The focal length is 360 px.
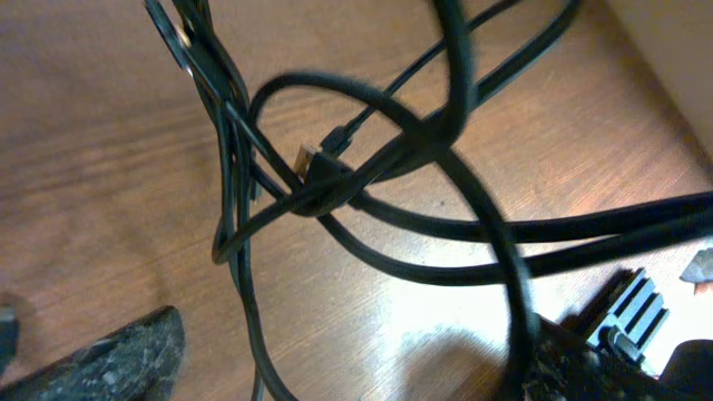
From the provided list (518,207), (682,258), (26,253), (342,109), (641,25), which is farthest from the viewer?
(641,25)

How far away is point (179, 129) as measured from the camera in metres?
0.28

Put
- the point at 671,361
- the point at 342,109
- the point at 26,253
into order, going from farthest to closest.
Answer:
the point at 342,109 → the point at 671,361 → the point at 26,253

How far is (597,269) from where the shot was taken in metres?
0.42

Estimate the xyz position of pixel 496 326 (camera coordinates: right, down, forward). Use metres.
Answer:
(0.133, 0.121, 0.345)

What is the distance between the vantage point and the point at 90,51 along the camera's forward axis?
277 millimetres

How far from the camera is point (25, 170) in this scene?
23.8 cm

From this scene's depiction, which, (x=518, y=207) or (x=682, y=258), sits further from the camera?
(x=682, y=258)

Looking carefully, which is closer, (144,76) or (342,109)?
(144,76)

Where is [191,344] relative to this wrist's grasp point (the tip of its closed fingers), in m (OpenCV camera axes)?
(-0.113, 0.064, 0.150)

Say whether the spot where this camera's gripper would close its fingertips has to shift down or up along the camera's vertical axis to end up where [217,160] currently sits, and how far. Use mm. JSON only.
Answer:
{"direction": "up", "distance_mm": 66}

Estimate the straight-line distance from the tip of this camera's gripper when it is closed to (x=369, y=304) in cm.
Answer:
21.5

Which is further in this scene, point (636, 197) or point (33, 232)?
point (636, 197)

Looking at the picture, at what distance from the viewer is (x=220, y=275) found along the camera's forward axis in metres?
0.27

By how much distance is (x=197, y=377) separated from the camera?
9.51 inches

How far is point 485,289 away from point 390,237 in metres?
0.11

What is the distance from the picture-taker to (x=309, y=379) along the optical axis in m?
0.27

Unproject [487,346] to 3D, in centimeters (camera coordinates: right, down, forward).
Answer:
(12.1, 13.6, 33.6)

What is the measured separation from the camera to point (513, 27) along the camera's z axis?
1.651 feet

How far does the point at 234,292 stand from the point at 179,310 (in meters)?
0.04

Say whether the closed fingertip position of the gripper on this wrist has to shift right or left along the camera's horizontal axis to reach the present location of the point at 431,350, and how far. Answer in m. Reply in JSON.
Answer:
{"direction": "right", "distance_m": 0.066}

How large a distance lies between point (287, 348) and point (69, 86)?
252 mm

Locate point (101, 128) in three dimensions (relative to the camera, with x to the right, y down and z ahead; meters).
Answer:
(-0.188, -0.053, 0.263)

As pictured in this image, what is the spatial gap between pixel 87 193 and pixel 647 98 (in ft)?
2.53

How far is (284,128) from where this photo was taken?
0.32 metres

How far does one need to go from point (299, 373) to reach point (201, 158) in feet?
0.59

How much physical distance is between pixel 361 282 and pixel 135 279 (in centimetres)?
16.7
